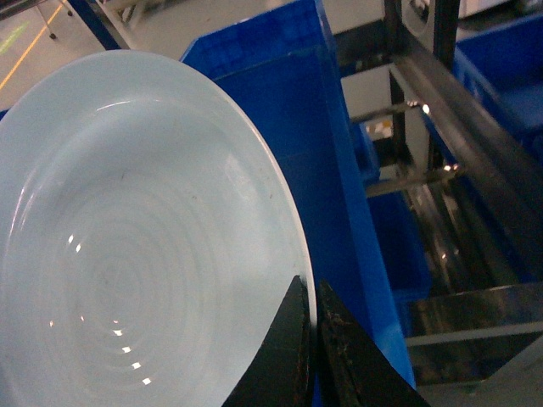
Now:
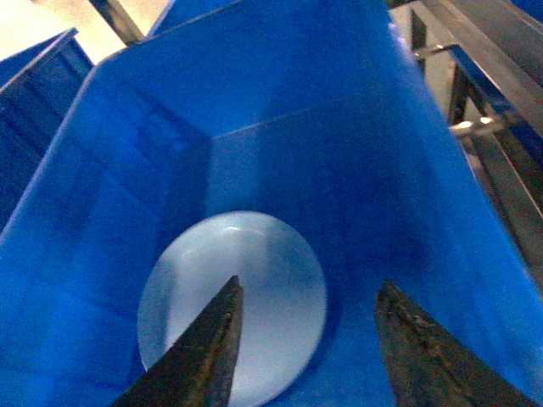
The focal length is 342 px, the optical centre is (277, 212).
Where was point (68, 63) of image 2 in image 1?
hidden
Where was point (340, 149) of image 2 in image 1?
[315, 192]
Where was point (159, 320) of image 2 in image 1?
hidden
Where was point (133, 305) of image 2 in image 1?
hidden
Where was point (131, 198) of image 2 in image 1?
hidden
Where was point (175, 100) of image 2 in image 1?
hidden
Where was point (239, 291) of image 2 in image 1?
on the gripper
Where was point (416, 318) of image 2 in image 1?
on the gripper
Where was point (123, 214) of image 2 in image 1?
hidden
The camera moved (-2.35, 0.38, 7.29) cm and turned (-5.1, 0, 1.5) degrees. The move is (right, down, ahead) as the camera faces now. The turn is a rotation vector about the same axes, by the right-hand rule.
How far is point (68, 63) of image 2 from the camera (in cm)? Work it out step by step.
Same point in image 1: hidden, so can't triangulate
Depth ≈ 79.8 cm
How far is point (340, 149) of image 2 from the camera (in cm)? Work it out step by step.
Same point in image 1: (315, 192)
Lens distortion: small
Without the rotation = (315, 192) rotated by (5.1, 0, -1.5) degrees = (314, 160)
Disparity in x = 314 − 340 = -26 px
Pixels from centre = 314 − 277 = 37 px
Depth = (focal length × move right − pixels from centre × move ahead) ÷ disparity = (342 × (-2.35) − 37 × 7.29) ÷ (-26) = (-803.7 − 269.73) ÷ (-26) = -1073.43 ÷ (-26) = 41.3 cm
